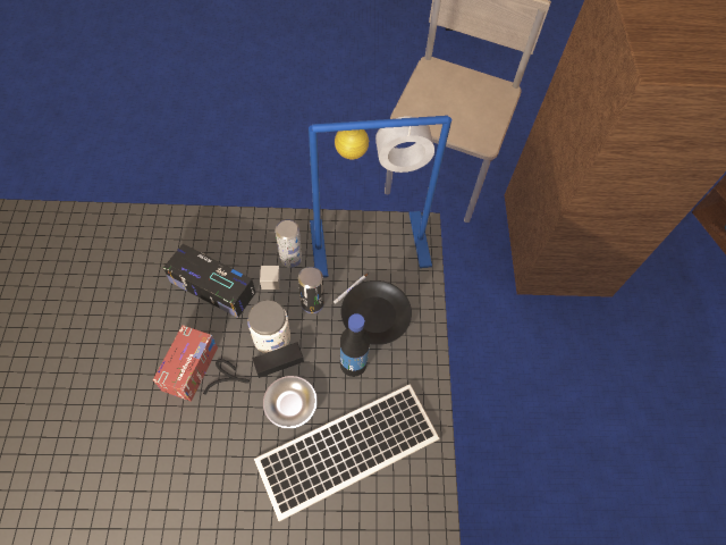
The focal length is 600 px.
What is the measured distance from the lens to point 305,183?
8.937ft

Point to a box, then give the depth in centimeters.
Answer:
(210, 279), 133.4 centimeters

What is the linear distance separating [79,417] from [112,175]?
1710 millimetres

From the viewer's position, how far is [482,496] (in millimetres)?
2104

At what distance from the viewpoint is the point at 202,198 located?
266.4cm

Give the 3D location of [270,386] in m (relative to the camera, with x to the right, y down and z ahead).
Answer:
(-0.195, 0.240, 1.270)

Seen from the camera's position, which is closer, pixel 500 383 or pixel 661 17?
pixel 661 17

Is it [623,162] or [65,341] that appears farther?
[623,162]

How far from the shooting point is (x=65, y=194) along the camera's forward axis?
2.644m

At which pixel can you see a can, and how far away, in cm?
(311, 290), 127.4 cm

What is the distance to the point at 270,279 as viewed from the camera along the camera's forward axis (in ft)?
4.508

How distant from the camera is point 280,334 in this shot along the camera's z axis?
1255 millimetres

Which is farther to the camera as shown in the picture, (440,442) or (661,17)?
(661,17)

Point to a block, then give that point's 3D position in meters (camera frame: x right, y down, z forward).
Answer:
[278,360], at (-0.181, 0.189, 1.292)

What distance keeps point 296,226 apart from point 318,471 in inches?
20.50

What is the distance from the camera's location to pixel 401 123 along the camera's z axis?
109.8 centimetres

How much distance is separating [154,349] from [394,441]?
0.559 meters

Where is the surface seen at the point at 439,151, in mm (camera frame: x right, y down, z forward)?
(152, -239, 1183)

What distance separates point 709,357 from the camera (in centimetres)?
238.9

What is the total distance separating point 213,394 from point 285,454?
0.206 meters
